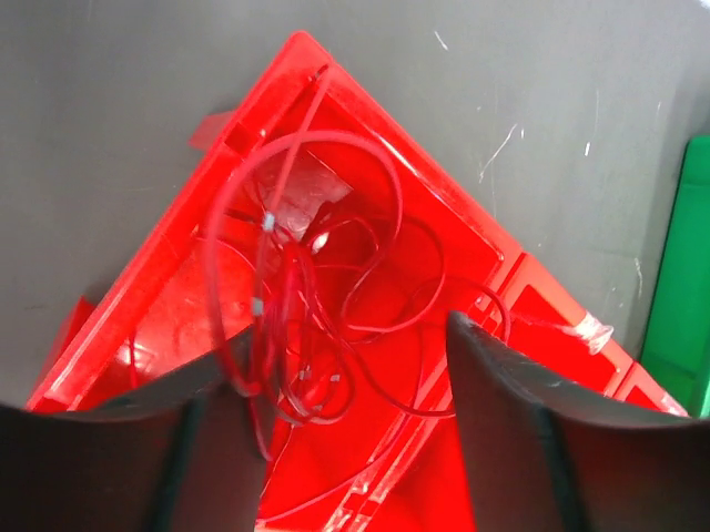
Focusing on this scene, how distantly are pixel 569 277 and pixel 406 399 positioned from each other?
0.203m

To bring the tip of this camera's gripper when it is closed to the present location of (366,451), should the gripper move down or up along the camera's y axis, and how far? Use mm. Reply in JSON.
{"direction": "down", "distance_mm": 55}

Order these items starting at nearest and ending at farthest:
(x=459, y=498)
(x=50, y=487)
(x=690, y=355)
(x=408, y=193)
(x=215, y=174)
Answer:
(x=50, y=487), (x=215, y=174), (x=408, y=193), (x=459, y=498), (x=690, y=355)

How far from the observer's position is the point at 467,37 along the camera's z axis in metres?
0.228

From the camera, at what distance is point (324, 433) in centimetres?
19.6

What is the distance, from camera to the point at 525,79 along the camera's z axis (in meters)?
0.252

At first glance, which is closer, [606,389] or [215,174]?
[215,174]

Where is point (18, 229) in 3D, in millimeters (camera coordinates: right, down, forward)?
(-131, -14, 164)

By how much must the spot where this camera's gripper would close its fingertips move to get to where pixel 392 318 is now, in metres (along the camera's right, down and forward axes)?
(0.014, 0.005, 0.051)

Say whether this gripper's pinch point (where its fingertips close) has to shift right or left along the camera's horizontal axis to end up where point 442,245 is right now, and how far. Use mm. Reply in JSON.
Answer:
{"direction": "right", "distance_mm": 34}

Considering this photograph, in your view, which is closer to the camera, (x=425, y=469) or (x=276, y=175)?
(x=276, y=175)

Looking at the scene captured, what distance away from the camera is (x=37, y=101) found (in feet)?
0.514

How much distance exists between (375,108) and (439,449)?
23.8 centimetres

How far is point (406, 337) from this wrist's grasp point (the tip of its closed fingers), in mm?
44

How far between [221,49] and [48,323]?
0.440ft

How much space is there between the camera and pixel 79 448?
4.8cm

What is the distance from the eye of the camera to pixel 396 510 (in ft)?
0.890

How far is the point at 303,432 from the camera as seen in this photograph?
0.207 meters

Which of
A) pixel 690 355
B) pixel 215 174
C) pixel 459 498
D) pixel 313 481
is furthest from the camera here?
pixel 690 355

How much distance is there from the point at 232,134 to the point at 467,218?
0.087 m

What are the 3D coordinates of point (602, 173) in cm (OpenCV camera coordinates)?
(17.1, -6.6, 30.4)

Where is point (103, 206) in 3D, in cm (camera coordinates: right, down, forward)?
(-10.5, -2.4, 17.5)

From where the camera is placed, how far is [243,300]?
209 mm

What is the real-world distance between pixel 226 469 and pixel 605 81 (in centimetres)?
31.5

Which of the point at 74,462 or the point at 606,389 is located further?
the point at 606,389

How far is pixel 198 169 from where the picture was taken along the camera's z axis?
119 millimetres

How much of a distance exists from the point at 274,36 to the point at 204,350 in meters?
0.147
